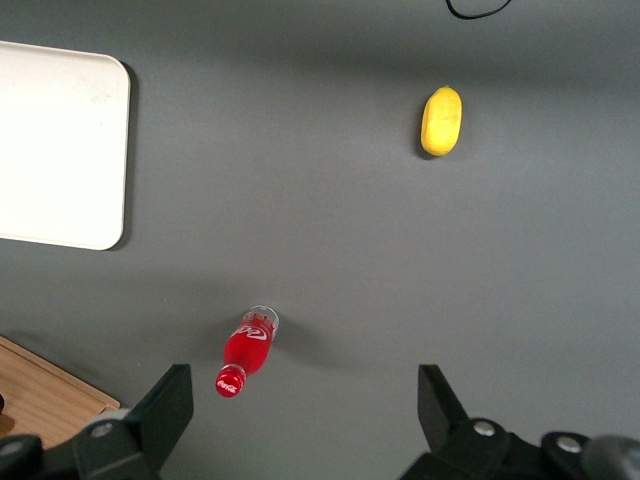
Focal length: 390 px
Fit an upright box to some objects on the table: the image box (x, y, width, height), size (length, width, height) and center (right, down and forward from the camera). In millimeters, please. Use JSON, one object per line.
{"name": "red soda bottle", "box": [216, 305, 63, 92], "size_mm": [48, 43, 187], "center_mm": [-86, 125, 488]}

